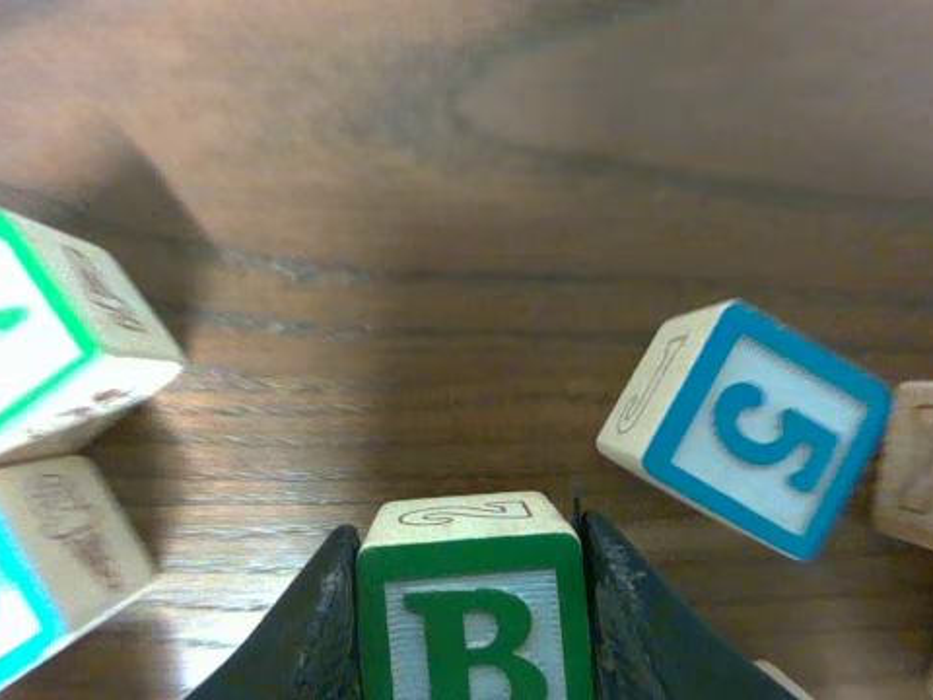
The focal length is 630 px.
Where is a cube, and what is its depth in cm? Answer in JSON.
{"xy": [745, 424], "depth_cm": 9.5}
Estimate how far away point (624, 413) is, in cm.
11.6
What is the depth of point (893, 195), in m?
0.132
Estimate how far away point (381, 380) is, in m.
0.127
